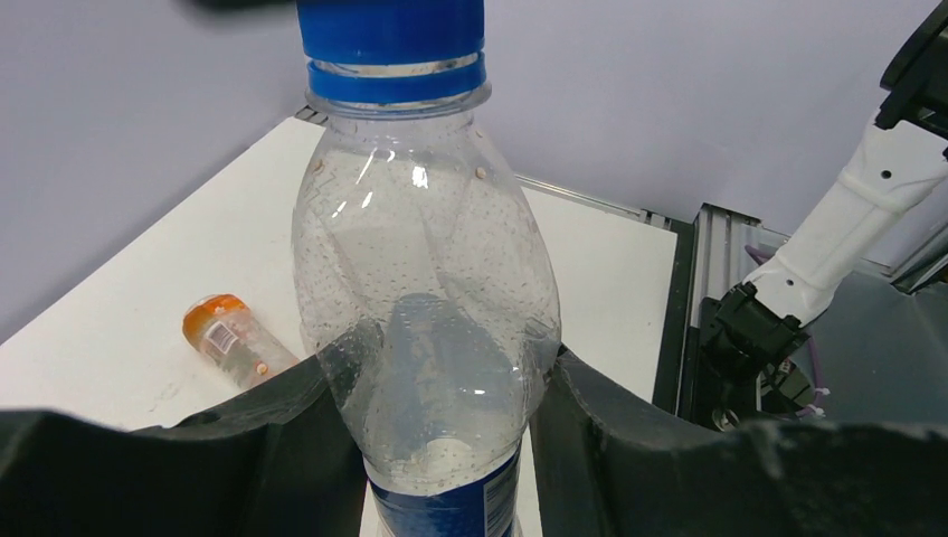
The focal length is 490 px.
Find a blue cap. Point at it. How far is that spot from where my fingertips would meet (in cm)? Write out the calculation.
Where the fingertips would meet: at (454, 329), depth: about 14.9 cm
Blue cap: at (360, 33), depth: about 6.7 cm
Ahead = object depth - fingertip depth = 6.7 - 14.9 = -8.2 cm
Right of the fingertips: about -1.0 cm
Down from the fingertips: about -5.1 cm
Straight-line distance = sqrt(ahead^2 + right^2 + down^2) = sqrt((-8.2)^2 + (-1.0)^2 + (-5.1)^2) = 9.7 cm
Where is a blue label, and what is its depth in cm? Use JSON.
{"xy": [468, 511], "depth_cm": 10.7}
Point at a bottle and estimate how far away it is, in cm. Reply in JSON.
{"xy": [429, 301], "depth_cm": 8.6}
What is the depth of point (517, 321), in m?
0.097
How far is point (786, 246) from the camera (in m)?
0.446
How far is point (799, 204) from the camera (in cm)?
71.8
